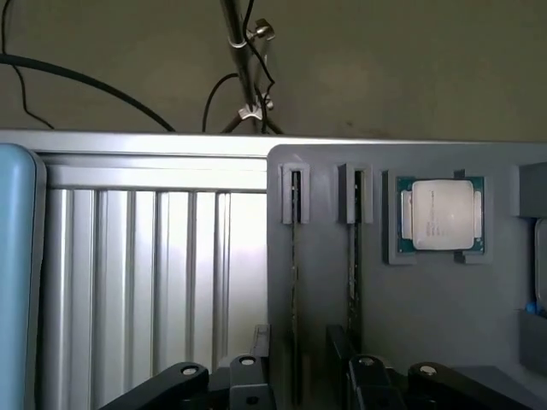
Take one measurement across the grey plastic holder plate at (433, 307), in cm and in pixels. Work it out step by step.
Physical span ≈ 16.9 cm
Edges: (268, 275), (531, 275)
Span in pixels = 531 - 268 = 263 px
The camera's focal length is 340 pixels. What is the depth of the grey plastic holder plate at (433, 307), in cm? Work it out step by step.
Distance from the camera = focal length * physical span / span in pixels = 340 * 16.9 / 263 = 21.8 cm
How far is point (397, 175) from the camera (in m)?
0.206
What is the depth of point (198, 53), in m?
1.064
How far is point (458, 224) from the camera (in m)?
0.201
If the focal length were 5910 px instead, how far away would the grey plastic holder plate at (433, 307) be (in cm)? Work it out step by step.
Distance from the camera = focal length * physical span / span in pixels = 5910 * 16.9 / 263 = 379.8 cm
